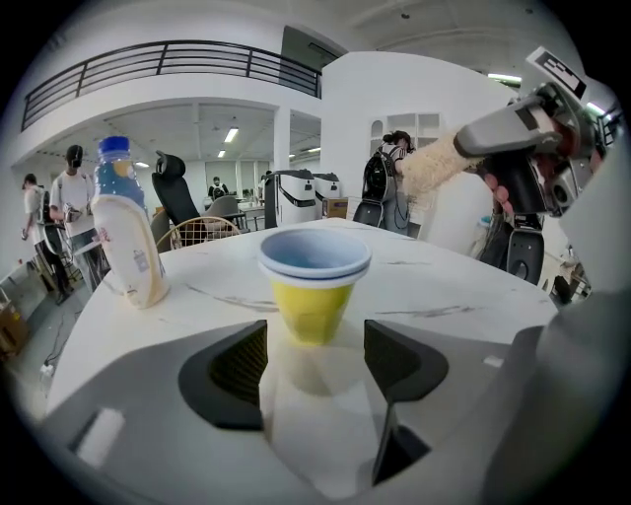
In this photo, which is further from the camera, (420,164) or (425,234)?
(425,234)

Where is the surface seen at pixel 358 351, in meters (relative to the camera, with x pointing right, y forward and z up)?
(0.037, 0.105, -0.084)

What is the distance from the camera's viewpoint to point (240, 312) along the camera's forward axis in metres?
0.140

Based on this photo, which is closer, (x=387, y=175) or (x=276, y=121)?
(x=387, y=175)

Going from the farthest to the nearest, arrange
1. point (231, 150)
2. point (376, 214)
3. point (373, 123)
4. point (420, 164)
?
point (231, 150) → point (373, 123) → point (376, 214) → point (420, 164)

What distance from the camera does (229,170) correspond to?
4.738m

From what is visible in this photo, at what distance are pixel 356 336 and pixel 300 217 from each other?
6.641 ft

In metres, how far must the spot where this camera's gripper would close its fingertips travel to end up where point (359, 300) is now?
0.071

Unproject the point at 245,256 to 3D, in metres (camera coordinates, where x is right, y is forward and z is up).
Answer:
(-0.124, 0.256, -0.013)

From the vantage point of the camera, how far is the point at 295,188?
1.886m

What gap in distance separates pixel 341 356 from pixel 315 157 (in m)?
5.850

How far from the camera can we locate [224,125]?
2751 millimetres

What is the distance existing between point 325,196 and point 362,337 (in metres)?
2.507

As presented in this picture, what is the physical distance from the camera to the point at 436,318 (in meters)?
0.129

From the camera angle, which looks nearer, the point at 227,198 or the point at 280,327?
the point at 280,327

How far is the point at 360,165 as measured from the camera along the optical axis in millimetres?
2107

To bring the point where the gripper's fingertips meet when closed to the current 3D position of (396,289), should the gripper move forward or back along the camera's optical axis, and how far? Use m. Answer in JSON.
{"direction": "forward", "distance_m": 0.071}

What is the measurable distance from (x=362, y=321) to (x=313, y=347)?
57mm

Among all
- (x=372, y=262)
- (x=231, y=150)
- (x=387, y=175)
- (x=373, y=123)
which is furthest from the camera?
(x=231, y=150)

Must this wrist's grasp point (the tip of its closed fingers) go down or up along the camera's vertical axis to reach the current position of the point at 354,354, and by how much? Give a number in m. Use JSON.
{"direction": "down", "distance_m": 0.031}

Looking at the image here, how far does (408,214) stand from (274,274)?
157.9 centimetres

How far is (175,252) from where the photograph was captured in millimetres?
257

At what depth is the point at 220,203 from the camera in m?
1.400

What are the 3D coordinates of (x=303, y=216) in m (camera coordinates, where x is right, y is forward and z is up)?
(-0.153, 2.080, 0.481)

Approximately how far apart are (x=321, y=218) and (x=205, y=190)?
5213mm

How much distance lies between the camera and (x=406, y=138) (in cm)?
111.5

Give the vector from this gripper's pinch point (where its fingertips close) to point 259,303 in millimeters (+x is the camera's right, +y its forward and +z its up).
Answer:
(-68, 45, -6)
